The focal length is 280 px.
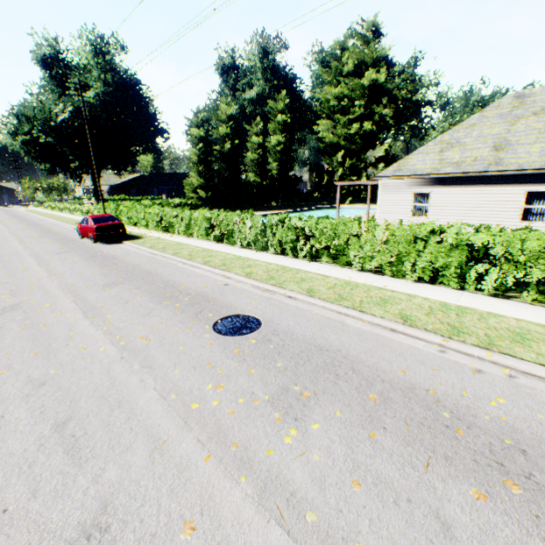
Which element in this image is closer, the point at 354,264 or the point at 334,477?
the point at 334,477

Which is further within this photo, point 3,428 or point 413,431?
point 3,428

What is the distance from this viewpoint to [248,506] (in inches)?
109

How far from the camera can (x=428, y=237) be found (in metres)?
8.94

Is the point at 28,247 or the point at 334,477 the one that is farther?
the point at 28,247

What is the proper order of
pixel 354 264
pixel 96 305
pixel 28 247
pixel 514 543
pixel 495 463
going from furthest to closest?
pixel 28 247
pixel 354 264
pixel 96 305
pixel 495 463
pixel 514 543

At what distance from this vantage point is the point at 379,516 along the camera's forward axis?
2662mm

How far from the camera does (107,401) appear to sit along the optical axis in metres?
4.22

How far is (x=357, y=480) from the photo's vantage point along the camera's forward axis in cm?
299

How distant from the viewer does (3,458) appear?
3353mm

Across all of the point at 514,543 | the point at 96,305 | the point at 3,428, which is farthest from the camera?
the point at 96,305

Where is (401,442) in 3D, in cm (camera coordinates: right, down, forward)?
(157, 207, 342)

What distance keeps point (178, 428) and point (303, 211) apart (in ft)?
118

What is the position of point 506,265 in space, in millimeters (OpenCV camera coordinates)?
(5851, -160, 7047)

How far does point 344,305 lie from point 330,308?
0.36 m

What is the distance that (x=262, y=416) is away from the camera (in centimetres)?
386

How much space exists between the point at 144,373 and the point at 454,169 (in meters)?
17.2

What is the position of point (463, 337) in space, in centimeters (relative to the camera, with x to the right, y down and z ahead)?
(373, 128, 548)

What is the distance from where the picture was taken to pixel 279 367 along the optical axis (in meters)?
4.90

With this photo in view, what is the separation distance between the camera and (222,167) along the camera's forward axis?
37.8m

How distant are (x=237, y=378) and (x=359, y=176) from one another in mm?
42547

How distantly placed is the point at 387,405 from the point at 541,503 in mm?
1639

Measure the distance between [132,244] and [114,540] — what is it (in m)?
15.6
